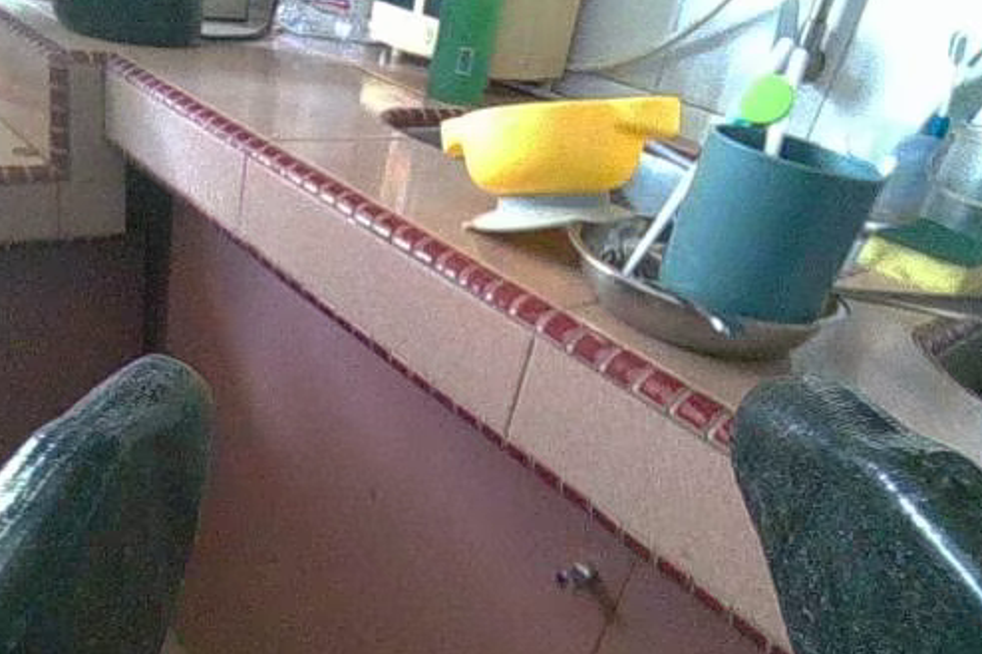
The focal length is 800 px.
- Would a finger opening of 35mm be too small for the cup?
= Yes
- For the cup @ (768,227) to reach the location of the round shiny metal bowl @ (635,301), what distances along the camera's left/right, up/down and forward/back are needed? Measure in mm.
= 49 left, 29 down and 30 forward
